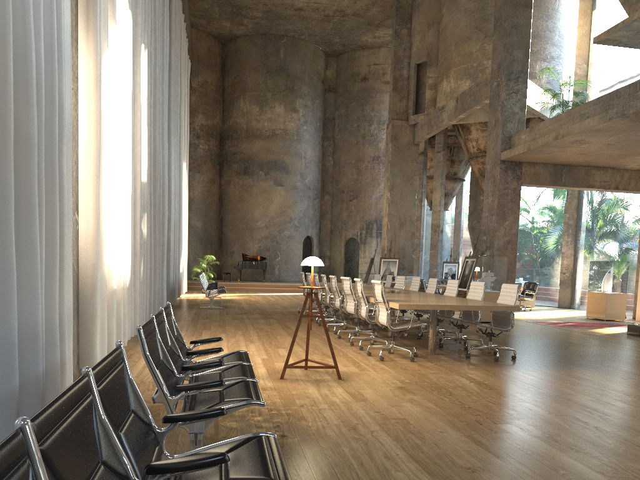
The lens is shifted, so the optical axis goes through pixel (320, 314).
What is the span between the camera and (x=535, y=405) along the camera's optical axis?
492 cm

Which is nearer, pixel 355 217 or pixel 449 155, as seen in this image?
pixel 449 155

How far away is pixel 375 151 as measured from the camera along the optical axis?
26365 mm

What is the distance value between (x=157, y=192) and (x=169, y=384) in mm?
8262

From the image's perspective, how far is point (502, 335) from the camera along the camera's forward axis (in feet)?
33.7

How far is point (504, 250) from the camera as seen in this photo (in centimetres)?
1345

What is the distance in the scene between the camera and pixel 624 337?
1062 cm

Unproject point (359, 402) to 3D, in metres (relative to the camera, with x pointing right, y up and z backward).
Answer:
(0.35, -0.78, -4.85)

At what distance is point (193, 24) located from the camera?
79.2 feet

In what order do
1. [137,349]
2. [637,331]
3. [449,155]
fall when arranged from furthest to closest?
[449,155] → [637,331] → [137,349]

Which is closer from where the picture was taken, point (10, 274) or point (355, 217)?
point (10, 274)

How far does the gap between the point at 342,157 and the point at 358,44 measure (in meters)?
5.12

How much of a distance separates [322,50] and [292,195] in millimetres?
7274

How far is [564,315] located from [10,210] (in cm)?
1507

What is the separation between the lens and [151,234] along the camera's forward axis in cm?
954

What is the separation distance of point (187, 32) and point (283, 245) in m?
9.64

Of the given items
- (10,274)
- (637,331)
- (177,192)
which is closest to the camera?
(10,274)

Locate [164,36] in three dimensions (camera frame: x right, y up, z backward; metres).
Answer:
(-3.15, 5.60, -11.08)

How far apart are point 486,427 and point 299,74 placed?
24.5 meters

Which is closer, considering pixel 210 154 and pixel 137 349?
pixel 137 349

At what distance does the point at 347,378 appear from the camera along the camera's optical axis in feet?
19.2

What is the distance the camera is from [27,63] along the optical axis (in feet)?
10.9

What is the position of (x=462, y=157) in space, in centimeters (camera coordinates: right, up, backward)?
(560, 619, -2165)
